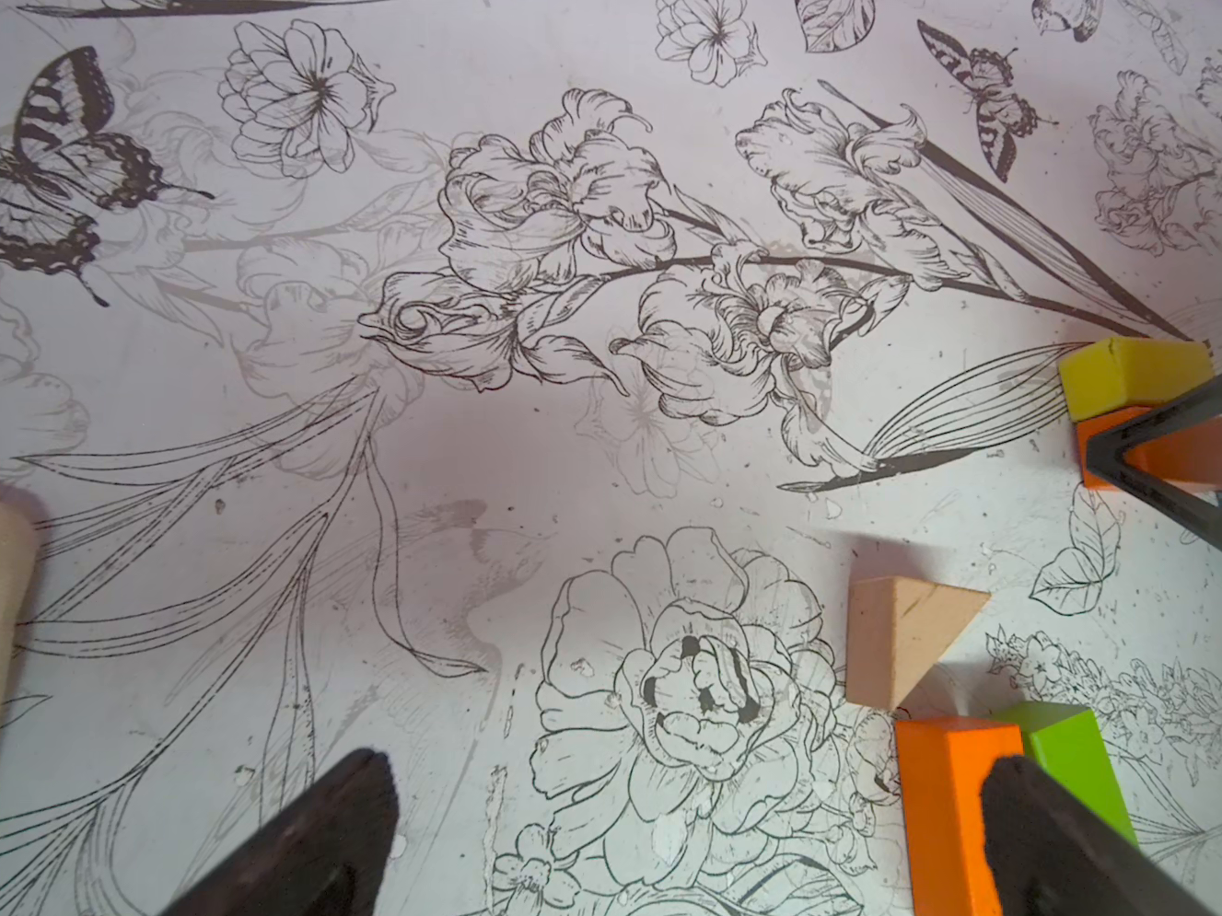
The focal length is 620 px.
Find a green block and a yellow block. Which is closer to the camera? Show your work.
Green block: at (1064, 742), depth ≈ 21.1 cm
Yellow block: at (1124, 370), depth ≈ 27.0 cm
Comparison: 21.1 < 27.0
Closer to the camera: green block
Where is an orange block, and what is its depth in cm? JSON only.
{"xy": [947, 750], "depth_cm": 20.0}
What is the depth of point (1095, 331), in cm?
31.6
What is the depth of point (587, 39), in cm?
27.1
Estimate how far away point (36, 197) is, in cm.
19.2
